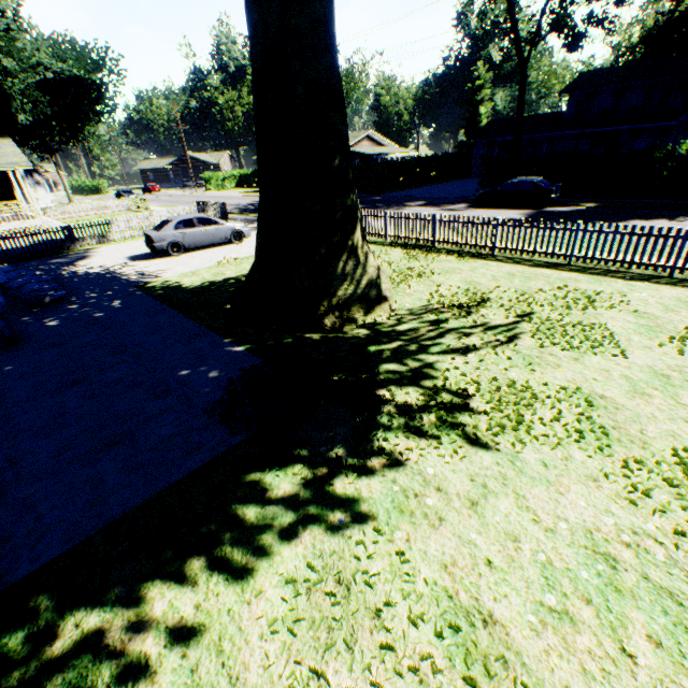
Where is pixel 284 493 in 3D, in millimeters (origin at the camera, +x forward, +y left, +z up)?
(4180, 725, -1822)

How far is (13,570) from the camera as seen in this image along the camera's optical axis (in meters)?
3.58

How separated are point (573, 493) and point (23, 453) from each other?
7.48 meters

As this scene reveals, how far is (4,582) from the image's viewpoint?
347 centimetres

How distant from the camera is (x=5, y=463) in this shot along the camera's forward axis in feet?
16.2

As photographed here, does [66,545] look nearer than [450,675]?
No

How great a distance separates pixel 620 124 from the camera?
104 ft

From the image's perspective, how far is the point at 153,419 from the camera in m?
5.60

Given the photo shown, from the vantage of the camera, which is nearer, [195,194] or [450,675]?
[450,675]

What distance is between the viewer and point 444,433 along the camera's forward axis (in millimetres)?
4887

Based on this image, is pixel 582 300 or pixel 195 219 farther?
pixel 195 219

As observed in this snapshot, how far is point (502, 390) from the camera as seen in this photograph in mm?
5656

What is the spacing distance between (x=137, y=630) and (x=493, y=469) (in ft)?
13.2

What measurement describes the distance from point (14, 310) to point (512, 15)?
34206mm

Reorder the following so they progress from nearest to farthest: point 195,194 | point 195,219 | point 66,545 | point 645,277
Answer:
point 66,545 → point 645,277 → point 195,219 → point 195,194

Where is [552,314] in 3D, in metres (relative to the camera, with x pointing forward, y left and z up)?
(8.04, -4.86, 0.69)

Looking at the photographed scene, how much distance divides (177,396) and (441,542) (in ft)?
16.0

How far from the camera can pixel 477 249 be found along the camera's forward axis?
1333 cm

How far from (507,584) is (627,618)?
2.99 feet

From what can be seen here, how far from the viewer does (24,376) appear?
7.12 meters

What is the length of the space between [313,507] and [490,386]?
3.48 meters

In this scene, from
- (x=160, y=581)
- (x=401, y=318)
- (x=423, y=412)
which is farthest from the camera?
(x=401, y=318)

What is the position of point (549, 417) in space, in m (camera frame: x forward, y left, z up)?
(5.03, -3.01, -1.08)
